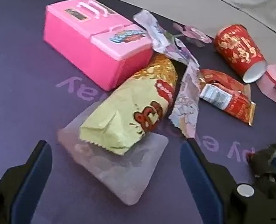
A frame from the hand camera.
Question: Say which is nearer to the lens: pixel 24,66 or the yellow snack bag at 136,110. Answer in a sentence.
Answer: Of pixel 24,66 and the yellow snack bag at 136,110, the lower depth value goes to the yellow snack bag at 136,110.

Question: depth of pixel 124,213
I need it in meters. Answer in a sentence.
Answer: Pixel 124,213 has a depth from the camera of 0.156 m.

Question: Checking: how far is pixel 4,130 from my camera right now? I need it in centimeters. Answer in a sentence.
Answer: From the lens, pixel 4,130 is about 16.2 cm away.

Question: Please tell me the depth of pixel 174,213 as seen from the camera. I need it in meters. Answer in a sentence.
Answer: Pixel 174,213 is at a depth of 0.168 m.

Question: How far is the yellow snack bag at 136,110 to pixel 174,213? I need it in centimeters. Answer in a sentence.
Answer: The vector from the yellow snack bag at 136,110 to pixel 174,213 has a length of 8.5 cm.

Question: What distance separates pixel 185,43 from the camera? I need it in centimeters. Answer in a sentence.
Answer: Looking through the camera, pixel 185,43 is about 37.7 cm away.

